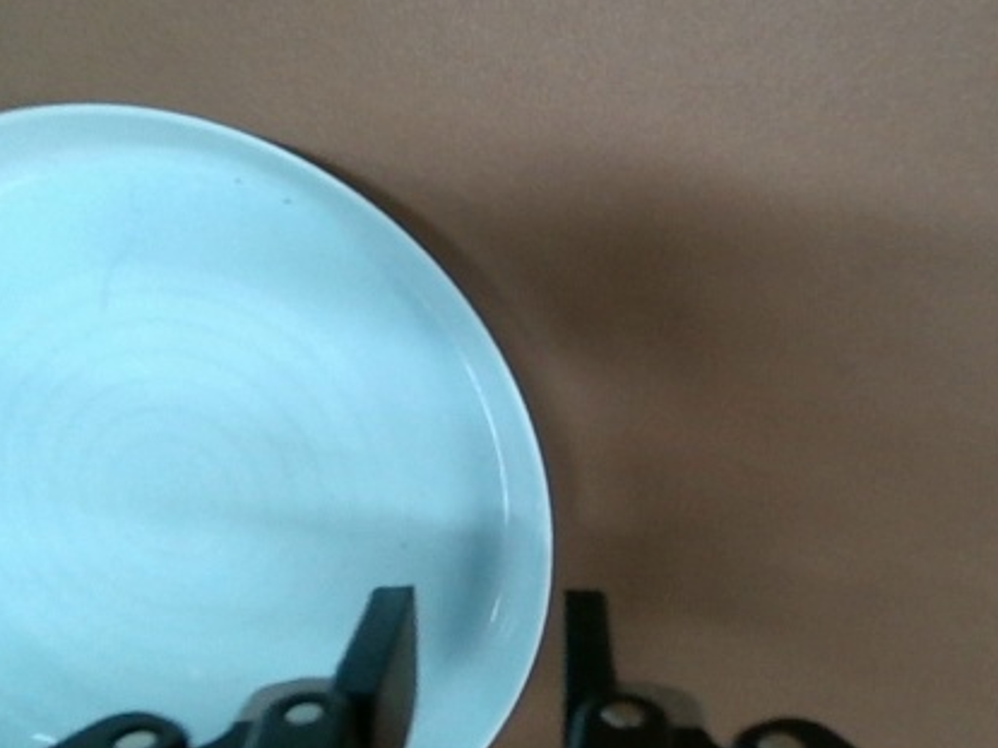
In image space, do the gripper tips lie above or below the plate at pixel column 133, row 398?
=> below
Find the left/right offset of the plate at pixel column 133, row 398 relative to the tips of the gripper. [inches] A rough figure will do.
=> left: 3 inches
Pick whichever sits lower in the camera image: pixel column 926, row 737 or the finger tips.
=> pixel column 926, row 737
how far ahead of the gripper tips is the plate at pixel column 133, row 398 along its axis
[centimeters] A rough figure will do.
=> around 6 centimeters
